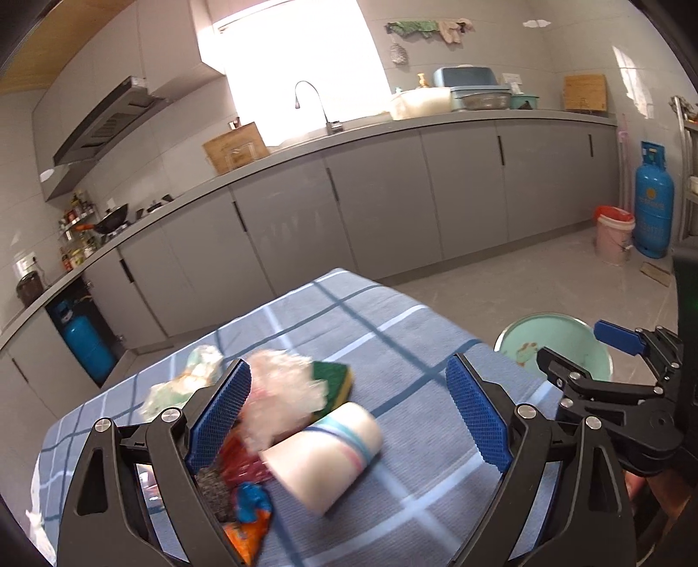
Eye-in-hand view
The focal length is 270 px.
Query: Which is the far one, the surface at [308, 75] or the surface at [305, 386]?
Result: the surface at [308, 75]
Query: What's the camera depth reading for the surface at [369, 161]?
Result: 103.9 cm
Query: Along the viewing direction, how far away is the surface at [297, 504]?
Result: 17.5 cm
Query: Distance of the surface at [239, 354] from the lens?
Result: 38.6 cm
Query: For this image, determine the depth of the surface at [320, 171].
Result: 105.0 cm
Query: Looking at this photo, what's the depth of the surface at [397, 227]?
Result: 119.0 cm
